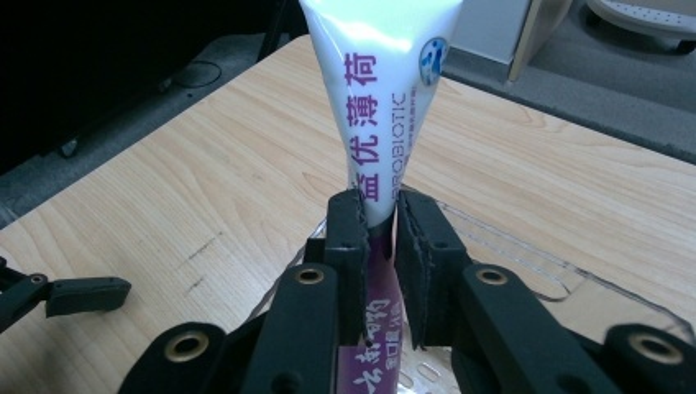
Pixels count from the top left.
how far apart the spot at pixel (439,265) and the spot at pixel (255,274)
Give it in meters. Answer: 0.195 m
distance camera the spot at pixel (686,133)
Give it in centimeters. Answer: 107.1 cm
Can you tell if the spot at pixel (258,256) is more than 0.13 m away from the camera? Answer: yes
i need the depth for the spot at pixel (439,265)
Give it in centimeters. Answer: 7.4 cm
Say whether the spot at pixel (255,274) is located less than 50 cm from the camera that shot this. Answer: yes
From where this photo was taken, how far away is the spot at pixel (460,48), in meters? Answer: 1.318 m
